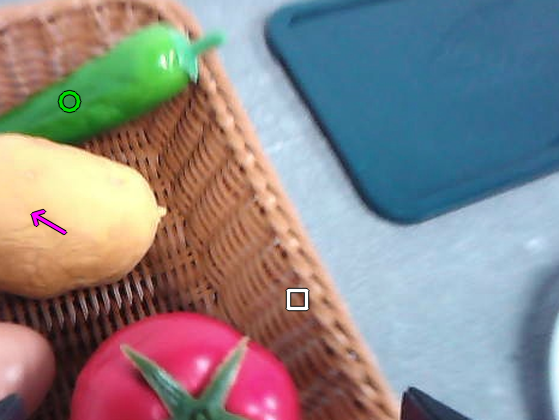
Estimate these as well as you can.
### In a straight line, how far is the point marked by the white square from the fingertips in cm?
9.8 centimeters

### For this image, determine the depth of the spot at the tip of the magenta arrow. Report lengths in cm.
20.5 centimeters

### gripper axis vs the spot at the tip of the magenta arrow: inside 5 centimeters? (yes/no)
no

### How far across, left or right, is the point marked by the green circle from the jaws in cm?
left 6.8 centimeters

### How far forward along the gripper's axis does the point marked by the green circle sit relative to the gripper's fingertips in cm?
15.6 centimeters

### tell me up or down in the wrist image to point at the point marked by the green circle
up

